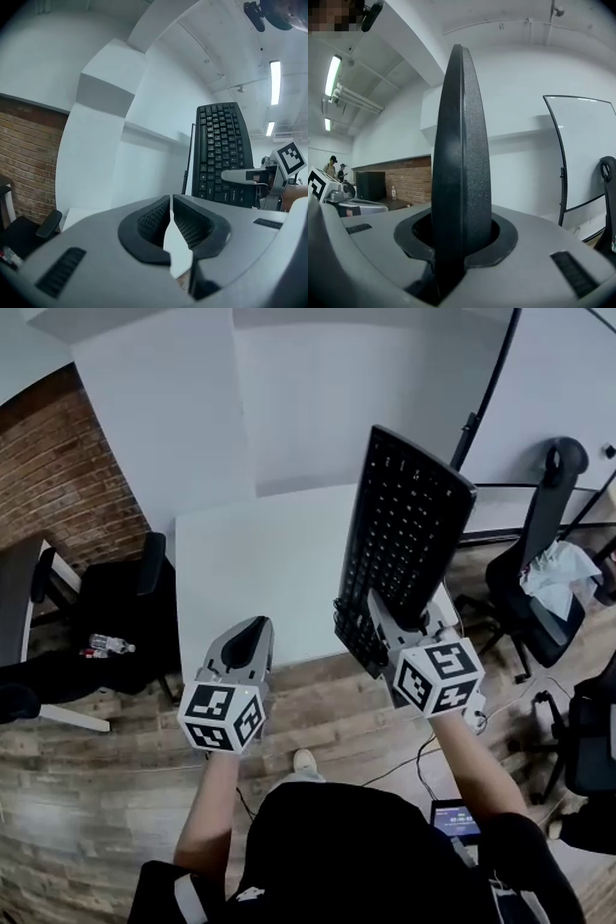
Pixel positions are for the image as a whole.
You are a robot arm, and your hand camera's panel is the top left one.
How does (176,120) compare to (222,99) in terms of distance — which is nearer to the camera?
(176,120)

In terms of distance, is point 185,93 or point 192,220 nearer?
point 192,220

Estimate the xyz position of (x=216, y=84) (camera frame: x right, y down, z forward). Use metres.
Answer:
(1.277, -1.518, 1.369)

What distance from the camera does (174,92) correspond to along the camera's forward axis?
1.00 m

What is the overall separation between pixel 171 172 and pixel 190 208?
3.700ft

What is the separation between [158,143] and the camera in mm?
1049

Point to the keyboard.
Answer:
(222,153)

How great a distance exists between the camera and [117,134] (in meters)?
0.65

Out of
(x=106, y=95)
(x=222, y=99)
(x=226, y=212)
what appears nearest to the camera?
(x=226, y=212)

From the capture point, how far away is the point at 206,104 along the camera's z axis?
146.2 centimetres

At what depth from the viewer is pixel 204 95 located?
4.717 feet

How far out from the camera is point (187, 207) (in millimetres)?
76

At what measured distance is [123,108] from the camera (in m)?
0.61

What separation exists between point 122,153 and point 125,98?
1.538 feet

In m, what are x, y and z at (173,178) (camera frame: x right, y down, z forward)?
(0.259, 0.333, 1.185)

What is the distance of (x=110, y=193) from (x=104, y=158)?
26.0 centimetres

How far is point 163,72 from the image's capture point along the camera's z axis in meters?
0.90

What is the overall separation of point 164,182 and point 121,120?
2.768ft
